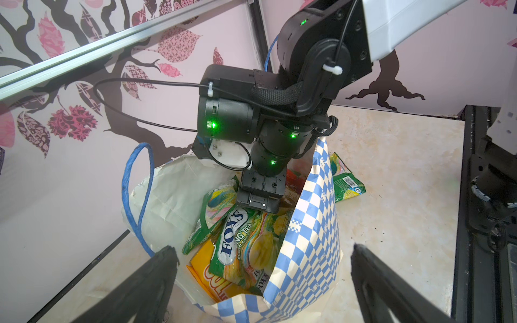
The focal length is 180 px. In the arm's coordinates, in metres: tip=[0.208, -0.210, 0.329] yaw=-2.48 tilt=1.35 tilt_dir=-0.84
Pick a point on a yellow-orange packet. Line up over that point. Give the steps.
Yellow-orange packet: at (201, 263)
Spot straight below the gripper: below the picture
Error right in the picture ≈ -0.162 m
Error up in the picture ≈ 0.083 m
Picture right, in the arm's axes = (cos(yaw), sin(yaw)) = (cos(-2.48), sin(-2.48)) = (-0.789, -0.614)
Picture up, in the arm's axes = (-sin(yaw), cos(yaw)) = (0.614, -0.789)
Move = error right * picture right + error up * picture up = -0.162 * (-0.789, -0.614) + 0.083 * (0.614, -0.789) = (0.179, 0.034) m
New position = tip + move = (0.208, -0.210) + (0.179, 0.034) = (0.387, -0.176) m
Length of the move = sqrt(0.179^2 + 0.034^2) = 0.182 m
Lined up to begin with (within 0.02 m)? 0.182 >= 0.02, so no
